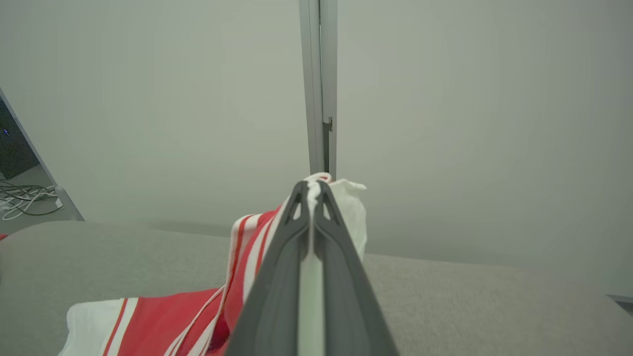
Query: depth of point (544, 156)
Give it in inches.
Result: 18.6 in.
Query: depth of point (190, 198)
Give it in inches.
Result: 29.9 in.
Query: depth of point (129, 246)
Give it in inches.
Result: 16.1 in.
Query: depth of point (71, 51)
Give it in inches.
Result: 23.4 in.
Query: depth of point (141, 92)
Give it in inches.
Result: 24.0 in.
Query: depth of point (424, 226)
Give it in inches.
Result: 24.7 in.
